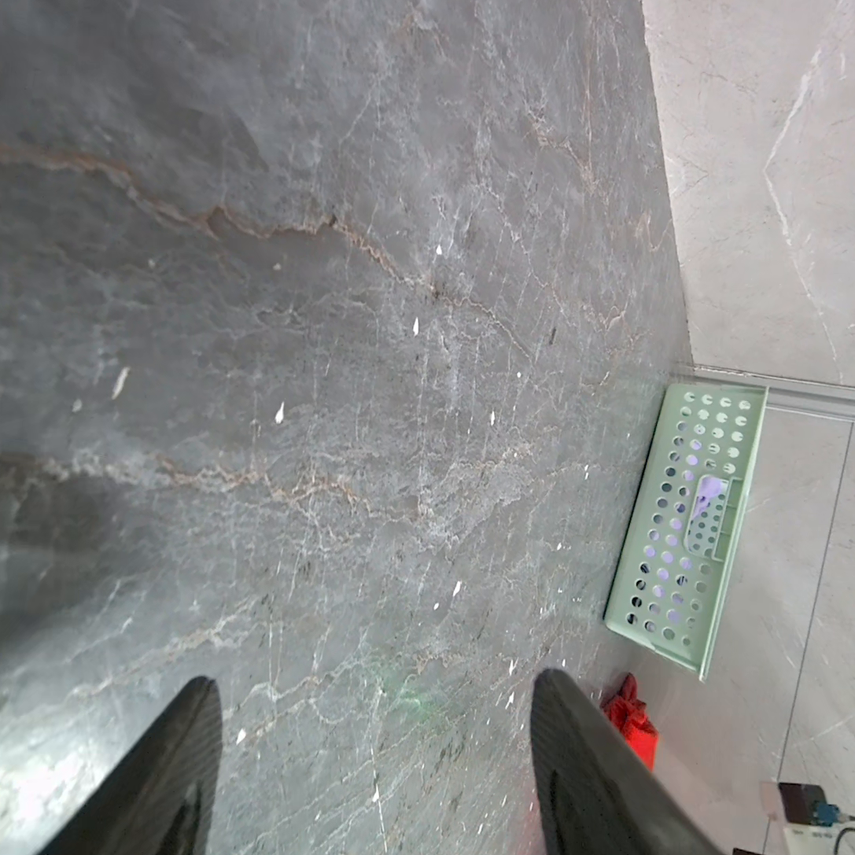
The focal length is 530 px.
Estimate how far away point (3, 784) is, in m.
0.092
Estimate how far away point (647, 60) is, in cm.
30.7
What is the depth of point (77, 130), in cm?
8.3
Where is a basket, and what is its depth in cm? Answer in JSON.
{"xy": [671, 581], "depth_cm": 46.9}
